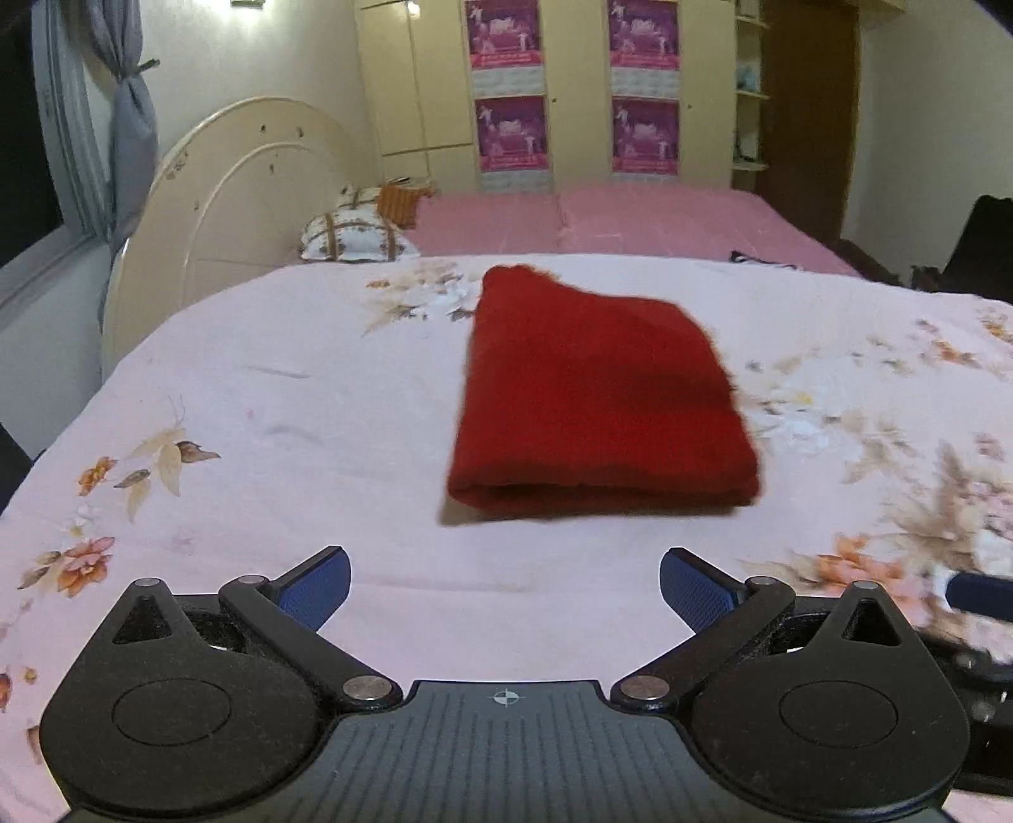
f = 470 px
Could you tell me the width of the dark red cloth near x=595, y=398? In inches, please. 8.4 inches.
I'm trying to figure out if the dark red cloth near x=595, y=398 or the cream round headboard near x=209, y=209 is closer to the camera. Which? The dark red cloth.
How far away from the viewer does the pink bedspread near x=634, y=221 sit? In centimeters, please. 149.0 centimeters.
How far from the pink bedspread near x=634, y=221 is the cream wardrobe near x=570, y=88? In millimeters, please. 1313 millimeters.
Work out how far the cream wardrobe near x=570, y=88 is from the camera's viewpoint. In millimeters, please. 2077 millimeters.
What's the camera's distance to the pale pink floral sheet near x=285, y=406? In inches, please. 16.6 inches.
